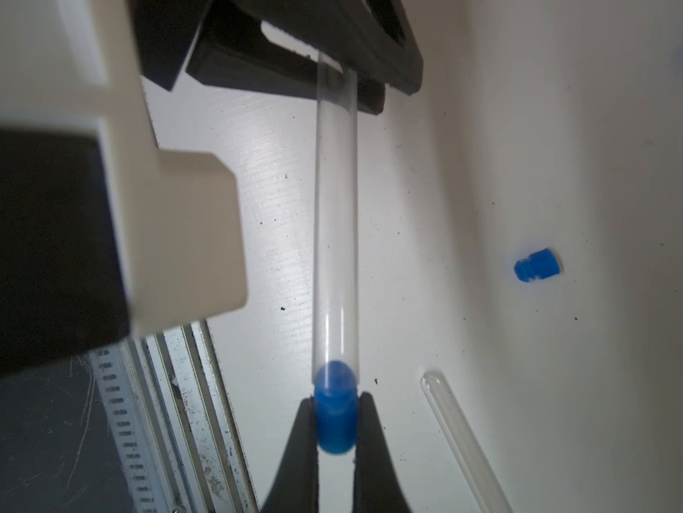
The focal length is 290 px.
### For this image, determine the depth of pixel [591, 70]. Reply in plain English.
Relative to the camera, pixel [591, 70] sits at a depth of 175 millimeters.

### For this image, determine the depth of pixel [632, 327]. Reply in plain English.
Relative to the camera, pixel [632, 327] sits at a depth of 192 millimeters.

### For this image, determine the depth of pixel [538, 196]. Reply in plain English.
Relative to the camera, pixel [538, 196] sits at a depth of 188 millimeters.

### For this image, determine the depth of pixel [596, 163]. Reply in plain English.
Relative to the camera, pixel [596, 163] sits at a depth of 182 millimeters.

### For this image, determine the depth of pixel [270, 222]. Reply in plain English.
Relative to the camera, pixel [270, 222] sits at a depth of 217 millimeters.

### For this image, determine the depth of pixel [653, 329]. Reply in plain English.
Relative to the camera, pixel [653, 329] sits at a depth of 191 millimeters.

